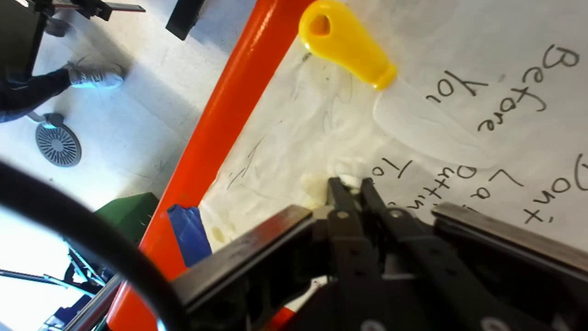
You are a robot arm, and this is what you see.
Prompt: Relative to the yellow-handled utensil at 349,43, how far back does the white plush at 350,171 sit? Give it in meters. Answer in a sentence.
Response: Subtracting the depth of the yellow-handled utensil at 349,43 from that of the white plush at 350,171 gives 0.03 meters.

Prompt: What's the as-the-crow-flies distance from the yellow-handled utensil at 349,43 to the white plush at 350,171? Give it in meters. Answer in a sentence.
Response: Going straight from the yellow-handled utensil at 349,43 to the white plush at 350,171 covers 0.07 meters.

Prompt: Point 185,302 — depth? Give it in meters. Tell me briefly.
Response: The depth of point 185,302 is 0.08 meters.

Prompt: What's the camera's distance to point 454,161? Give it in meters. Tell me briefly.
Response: The range from the camera to point 454,161 is 0.17 meters.

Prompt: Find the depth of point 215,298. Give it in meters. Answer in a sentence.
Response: From the viewpoint of this photo, point 215,298 is 0.09 meters away.

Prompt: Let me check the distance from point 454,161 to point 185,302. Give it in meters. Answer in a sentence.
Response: The vector from point 454,161 to point 185,302 has a length of 0.14 meters.

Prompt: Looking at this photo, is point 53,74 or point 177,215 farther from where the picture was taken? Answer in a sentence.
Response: Comparing how far point 53,74 and point 177,215 are from the camera, the farther is point 53,74.

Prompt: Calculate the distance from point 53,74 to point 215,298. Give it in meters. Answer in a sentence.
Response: The vector from point 53,74 to point 215,298 has a length of 1.48 meters.

